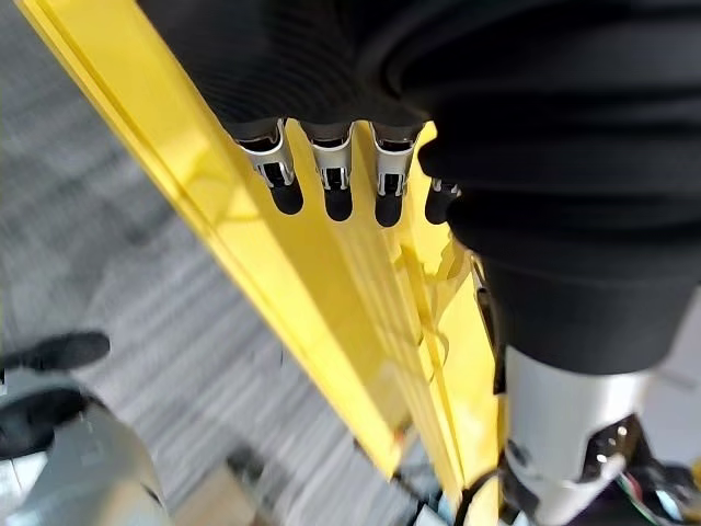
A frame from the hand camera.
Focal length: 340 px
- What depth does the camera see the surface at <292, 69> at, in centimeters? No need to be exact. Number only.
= 7
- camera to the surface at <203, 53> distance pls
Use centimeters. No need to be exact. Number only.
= 7
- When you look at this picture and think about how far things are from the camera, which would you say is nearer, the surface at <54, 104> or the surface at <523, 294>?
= surface at <523, 294>
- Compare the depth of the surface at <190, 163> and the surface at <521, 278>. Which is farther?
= surface at <190, 163>
